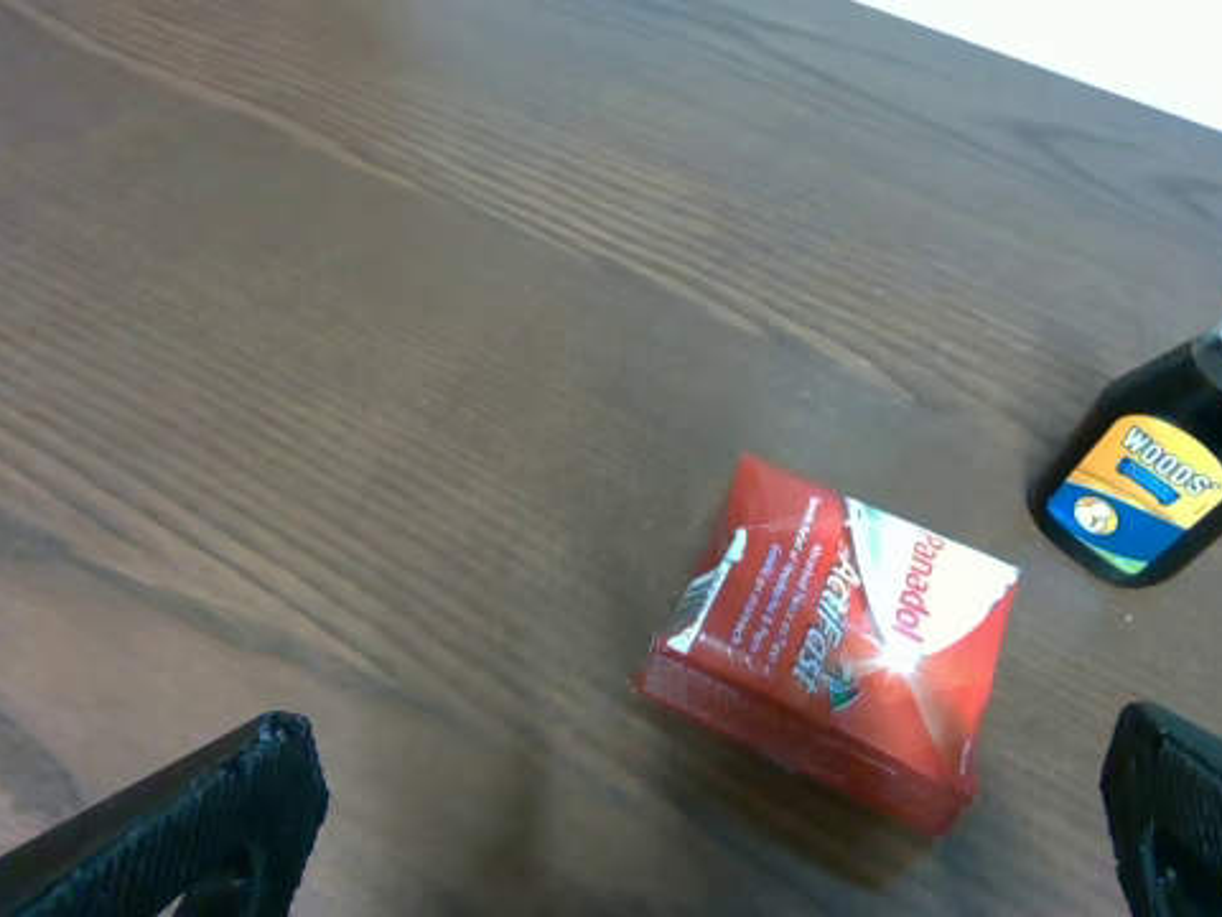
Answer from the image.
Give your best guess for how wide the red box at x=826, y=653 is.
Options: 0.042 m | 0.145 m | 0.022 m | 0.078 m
0.078 m
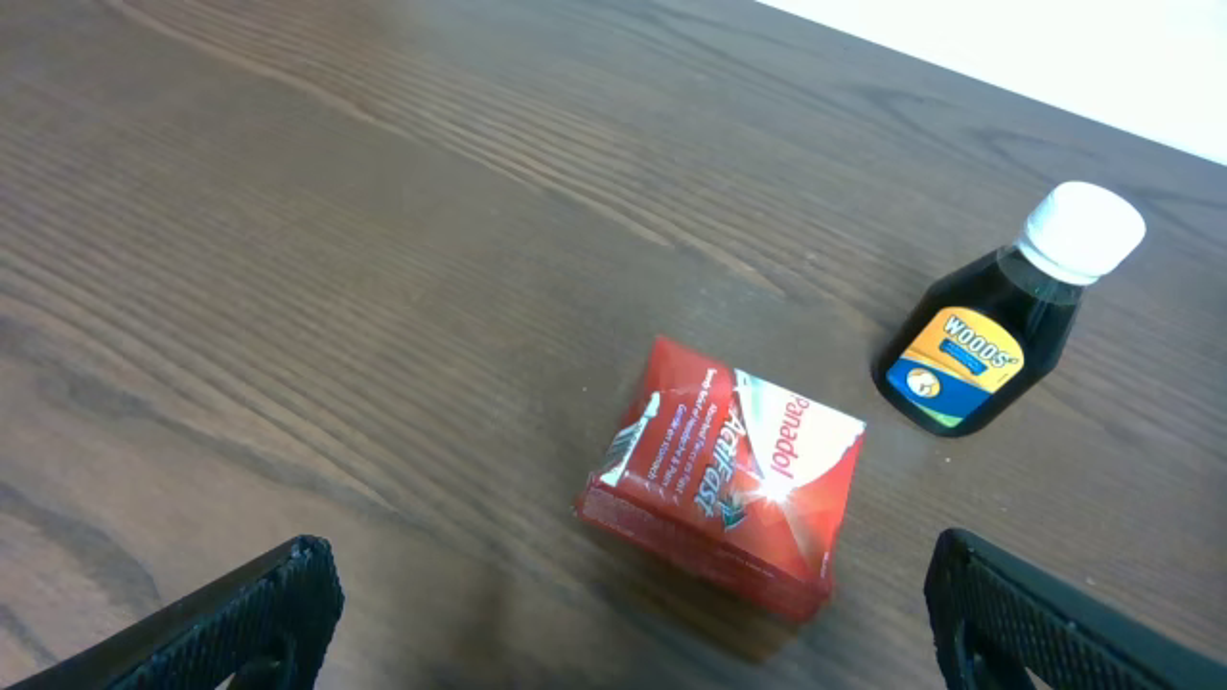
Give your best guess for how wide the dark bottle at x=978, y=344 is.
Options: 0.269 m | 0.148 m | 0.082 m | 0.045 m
0.045 m
